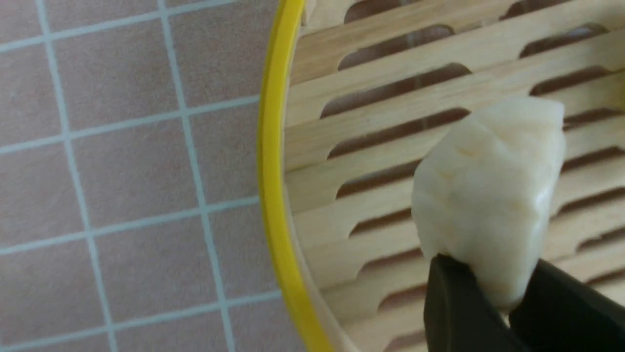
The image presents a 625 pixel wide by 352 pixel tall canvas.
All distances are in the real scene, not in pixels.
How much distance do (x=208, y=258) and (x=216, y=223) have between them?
0.01m

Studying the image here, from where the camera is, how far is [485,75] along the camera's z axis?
0.15 meters

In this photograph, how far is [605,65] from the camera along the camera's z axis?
0.499ft

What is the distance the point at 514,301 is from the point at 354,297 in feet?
0.19

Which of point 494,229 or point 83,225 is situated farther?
point 83,225

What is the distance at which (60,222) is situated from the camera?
17.3 cm

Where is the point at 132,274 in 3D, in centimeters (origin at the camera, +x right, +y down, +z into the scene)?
(-7.2, 3.6, 17.4)

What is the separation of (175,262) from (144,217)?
0.83 inches

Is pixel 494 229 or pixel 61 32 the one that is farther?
pixel 61 32

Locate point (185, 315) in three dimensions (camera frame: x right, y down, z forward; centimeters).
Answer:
(-5.1, 5.3, 17.5)

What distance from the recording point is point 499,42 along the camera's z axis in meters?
0.15

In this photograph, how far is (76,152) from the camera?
0.563 ft

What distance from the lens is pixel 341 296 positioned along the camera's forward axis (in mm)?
151

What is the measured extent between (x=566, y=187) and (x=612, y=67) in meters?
0.04

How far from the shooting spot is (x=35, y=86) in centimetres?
17.0

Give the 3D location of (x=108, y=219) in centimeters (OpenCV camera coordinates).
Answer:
(-8.1, 1.5, 17.3)

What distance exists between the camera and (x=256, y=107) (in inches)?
6.80

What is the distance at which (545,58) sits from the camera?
5.98 inches

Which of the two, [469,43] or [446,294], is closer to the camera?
[446,294]

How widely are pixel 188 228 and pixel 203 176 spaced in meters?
0.02
